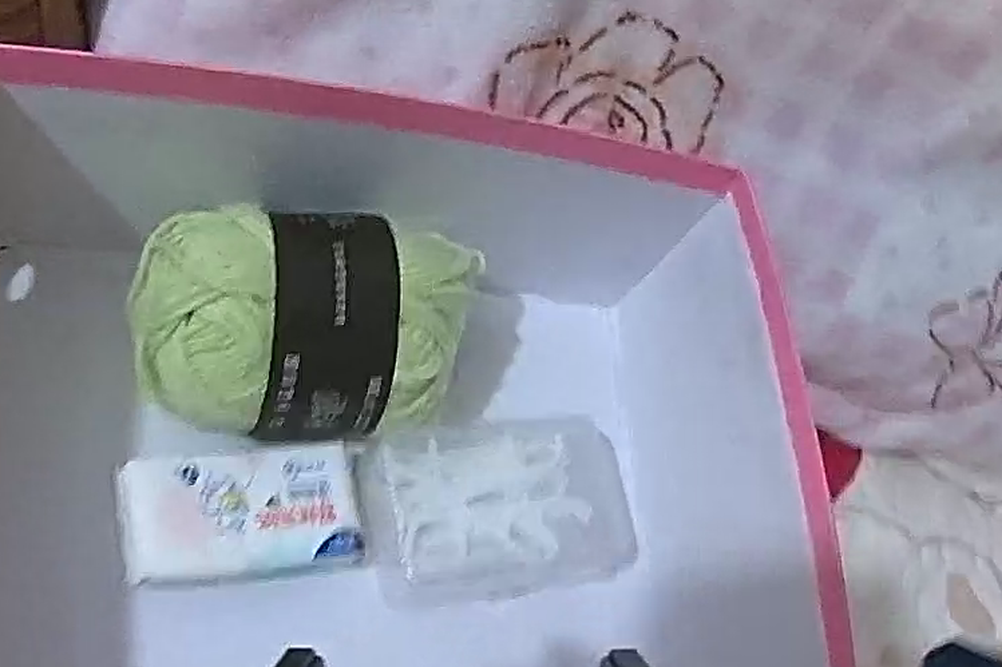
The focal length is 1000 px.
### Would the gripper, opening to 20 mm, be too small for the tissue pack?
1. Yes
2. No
1. Yes

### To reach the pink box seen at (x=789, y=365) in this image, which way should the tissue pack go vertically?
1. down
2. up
2. up

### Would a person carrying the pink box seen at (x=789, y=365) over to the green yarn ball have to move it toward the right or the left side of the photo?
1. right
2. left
2. left

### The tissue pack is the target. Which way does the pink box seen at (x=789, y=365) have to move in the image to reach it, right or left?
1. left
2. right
1. left

